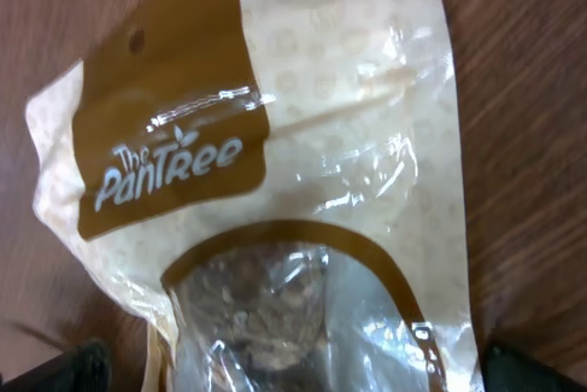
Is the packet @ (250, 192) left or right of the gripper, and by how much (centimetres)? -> My estimate is 1.3 centimetres left.
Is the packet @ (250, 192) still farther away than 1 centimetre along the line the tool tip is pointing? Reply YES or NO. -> YES
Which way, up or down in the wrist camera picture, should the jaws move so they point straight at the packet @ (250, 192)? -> Needs to go up.
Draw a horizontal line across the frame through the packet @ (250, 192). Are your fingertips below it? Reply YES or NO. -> YES.
